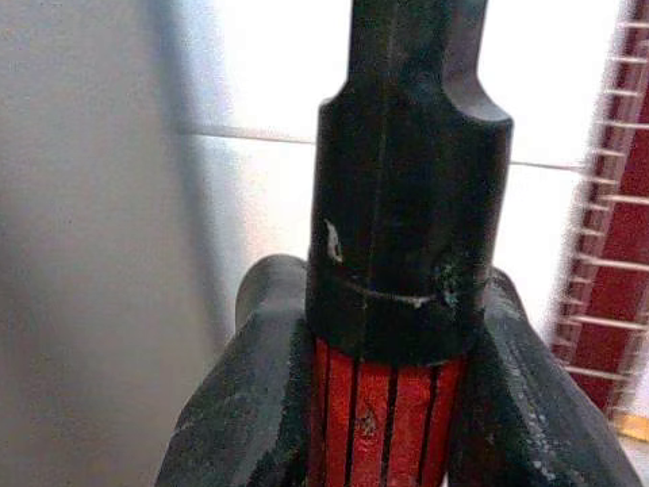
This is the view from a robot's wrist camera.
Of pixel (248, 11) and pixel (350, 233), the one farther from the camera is pixel (248, 11).
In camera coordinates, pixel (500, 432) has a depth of 60 millimetres.
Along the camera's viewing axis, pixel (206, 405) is 63 millimetres out.
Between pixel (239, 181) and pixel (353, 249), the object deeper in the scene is pixel (239, 181).
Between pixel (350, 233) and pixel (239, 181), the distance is 418 millimetres.
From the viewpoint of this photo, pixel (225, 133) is 454 millimetres away.
